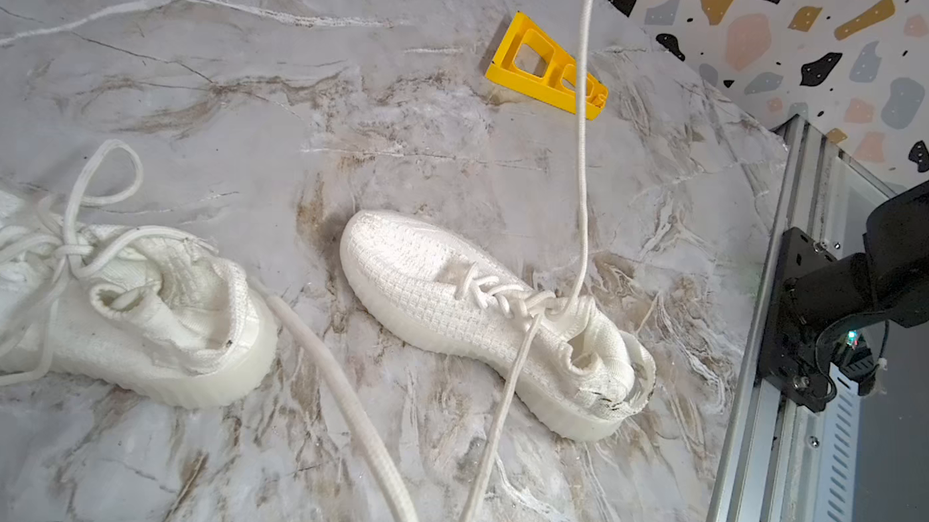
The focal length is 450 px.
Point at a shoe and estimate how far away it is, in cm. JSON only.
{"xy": [435, 290], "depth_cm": 30.0}
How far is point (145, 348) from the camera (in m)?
0.232
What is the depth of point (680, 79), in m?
0.569
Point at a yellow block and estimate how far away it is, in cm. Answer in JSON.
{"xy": [550, 88], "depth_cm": 45.8}
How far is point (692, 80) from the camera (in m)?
0.576
